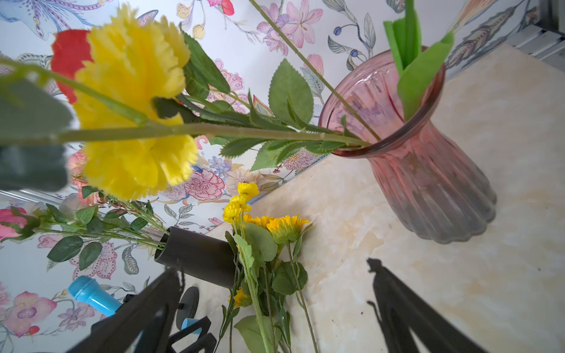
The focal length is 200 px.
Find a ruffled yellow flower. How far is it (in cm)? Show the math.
Location: (285, 227)
Endpoints: (285, 216), (292, 241)
Size in pixels = sqrt((292 - 285)**2 + (241 - 216)**2) = 26 px
Real size ~ 5.6 cm
Distance from the camera = focal length * real size / size in pixels = 200 * 5.6 / 26 = 43.1 cm
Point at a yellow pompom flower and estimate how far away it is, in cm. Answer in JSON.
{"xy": [248, 189], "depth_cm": 48.5}
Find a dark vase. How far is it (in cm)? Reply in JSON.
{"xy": [201, 255], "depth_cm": 44.1}
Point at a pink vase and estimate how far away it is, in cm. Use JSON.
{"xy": [438, 191], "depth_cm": 19.0}
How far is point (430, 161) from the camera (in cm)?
16.9
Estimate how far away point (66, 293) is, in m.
0.639
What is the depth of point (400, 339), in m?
0.079
